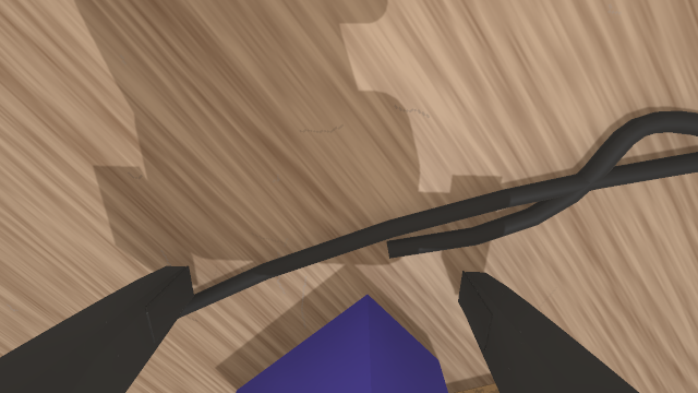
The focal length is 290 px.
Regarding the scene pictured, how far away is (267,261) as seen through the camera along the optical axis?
113 mm

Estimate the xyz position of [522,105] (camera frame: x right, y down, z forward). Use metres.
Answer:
(0.055, -0.029, 0.091)

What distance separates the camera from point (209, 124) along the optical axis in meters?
0.096

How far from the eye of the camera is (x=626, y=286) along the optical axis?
111 mm

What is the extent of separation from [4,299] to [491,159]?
0.679 ft

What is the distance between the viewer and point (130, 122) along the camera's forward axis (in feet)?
0.318

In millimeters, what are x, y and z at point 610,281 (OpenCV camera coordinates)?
(101, 33, 111)

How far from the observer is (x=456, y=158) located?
0.318ft

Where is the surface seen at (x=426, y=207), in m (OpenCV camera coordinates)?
(0.028, 0.004, 0.103)

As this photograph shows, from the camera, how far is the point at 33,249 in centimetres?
11.5

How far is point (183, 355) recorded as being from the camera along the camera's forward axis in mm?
132

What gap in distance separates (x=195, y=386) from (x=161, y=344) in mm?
28

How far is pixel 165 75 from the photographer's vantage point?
9.2 centimetres

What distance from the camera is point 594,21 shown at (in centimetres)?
8.2

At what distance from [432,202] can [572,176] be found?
0.045m
